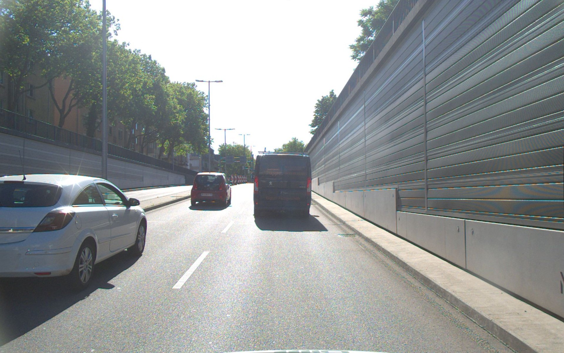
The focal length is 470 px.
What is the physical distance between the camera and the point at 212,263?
26.9 feet

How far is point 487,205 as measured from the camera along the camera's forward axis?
6406 mm

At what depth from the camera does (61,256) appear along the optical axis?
536 centimetres

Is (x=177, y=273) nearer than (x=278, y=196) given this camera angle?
Yes

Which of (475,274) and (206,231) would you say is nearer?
(475,274)

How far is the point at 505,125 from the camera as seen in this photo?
5930 millimetres

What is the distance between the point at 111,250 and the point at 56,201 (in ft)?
5.46

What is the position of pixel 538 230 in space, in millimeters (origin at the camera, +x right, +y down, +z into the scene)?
(2722, 584, 5123)

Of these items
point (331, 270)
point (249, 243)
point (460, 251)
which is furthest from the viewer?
point (249, 243)

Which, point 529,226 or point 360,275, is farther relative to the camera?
point 360,275

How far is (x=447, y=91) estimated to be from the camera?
7.88 m

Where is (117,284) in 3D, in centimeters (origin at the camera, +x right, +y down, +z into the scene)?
(-234, 145, 653)

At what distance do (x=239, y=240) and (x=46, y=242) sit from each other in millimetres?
6101

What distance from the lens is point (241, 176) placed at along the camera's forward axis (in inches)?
2799

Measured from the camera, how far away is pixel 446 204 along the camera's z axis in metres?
7.95

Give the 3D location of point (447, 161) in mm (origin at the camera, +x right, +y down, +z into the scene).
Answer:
(2675, -192, 7896)

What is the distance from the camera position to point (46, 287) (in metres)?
5.18

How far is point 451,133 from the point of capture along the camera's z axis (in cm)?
781

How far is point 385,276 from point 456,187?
5.80ft

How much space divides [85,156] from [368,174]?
26.8 m

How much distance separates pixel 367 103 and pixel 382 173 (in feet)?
9.38

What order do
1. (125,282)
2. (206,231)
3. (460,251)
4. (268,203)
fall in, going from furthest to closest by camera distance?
(268,203) → (206,231) → (460,251) → (125,282)

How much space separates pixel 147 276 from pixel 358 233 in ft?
22.0
